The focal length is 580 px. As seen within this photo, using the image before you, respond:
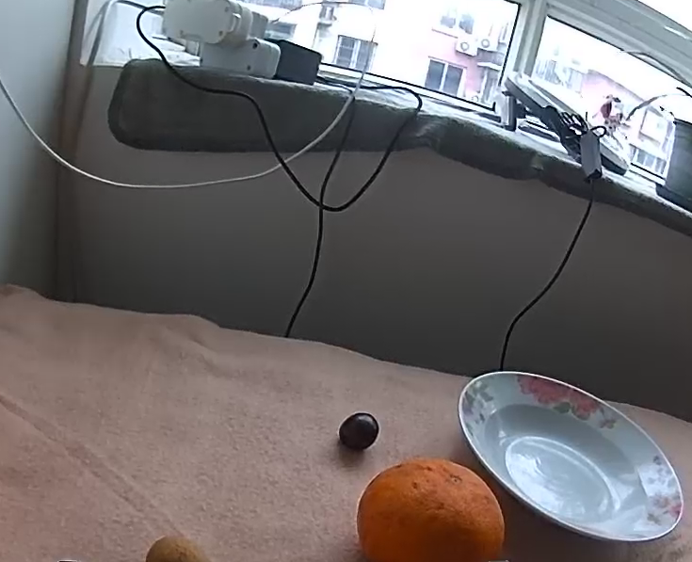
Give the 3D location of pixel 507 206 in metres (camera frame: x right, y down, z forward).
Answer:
(0.166, -0.081, 0.581)

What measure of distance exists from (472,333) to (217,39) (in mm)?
404

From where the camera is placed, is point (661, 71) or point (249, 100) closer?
point (249, 100)

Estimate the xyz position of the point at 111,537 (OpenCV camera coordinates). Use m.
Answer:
(-0.110, 0.118, 0.236)

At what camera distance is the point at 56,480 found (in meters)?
0.262

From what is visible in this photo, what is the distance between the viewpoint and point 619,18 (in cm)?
119.8

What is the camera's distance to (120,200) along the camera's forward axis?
1.817ft

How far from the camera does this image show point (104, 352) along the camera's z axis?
38.2 cm

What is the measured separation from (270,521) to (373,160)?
1.217 feet

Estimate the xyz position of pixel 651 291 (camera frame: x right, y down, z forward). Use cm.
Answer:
(36.6, -0.6, 62.9)

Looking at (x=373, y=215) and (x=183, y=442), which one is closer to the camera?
(x=183, y=442)

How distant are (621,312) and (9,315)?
2.067 ft

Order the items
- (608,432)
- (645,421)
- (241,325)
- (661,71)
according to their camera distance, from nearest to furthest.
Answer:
(608,432) < (645,421) < (241,325) < (661,71)

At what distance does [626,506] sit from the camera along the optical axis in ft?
1.131

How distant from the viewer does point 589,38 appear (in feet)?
4.150

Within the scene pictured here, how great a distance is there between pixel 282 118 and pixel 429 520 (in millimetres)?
406

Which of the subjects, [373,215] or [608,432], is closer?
[608,432]

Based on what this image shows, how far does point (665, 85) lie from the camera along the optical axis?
1316 millimetres

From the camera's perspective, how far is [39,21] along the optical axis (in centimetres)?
41.1

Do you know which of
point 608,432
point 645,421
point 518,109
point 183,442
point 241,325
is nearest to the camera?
point 183,442

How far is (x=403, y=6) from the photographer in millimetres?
1255

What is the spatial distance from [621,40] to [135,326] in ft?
4.413

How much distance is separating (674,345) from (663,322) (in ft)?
0.141
